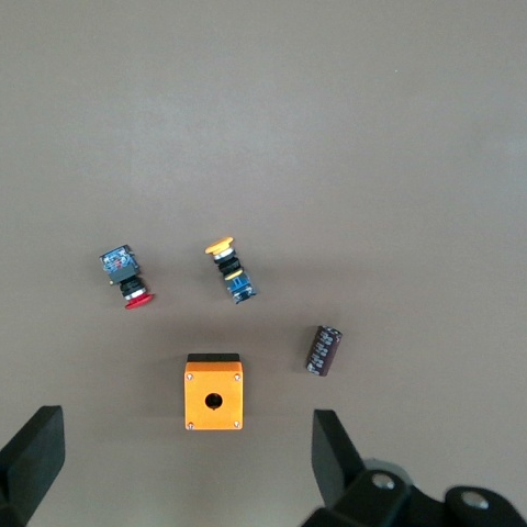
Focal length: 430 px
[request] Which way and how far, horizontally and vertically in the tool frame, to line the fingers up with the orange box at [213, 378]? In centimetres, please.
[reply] 0.6 to the right, 12.1 down
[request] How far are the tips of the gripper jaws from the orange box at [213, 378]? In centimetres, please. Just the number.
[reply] 37.1
